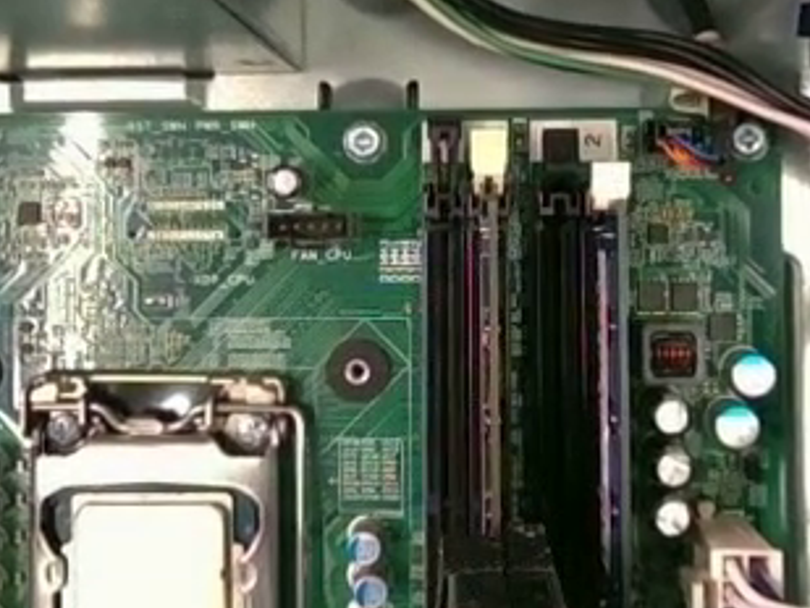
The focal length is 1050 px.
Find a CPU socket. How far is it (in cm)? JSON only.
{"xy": [166, 546], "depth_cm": 18.9}
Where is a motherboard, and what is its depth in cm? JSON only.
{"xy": [14, 420], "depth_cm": 19.6}
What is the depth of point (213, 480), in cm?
19.0
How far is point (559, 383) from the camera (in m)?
0.188
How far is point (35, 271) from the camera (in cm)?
19.9
